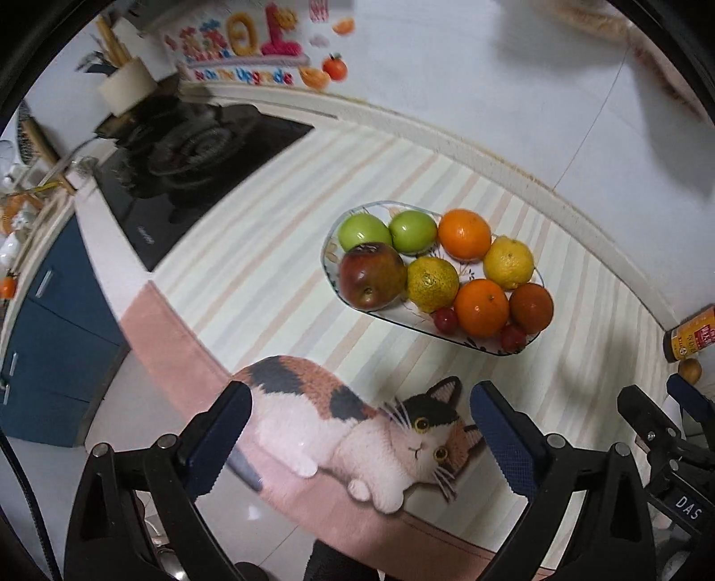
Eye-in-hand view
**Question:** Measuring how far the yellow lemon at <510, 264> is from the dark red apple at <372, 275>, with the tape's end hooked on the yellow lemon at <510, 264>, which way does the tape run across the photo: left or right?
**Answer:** left

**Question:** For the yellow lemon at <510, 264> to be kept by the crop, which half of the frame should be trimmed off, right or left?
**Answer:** left

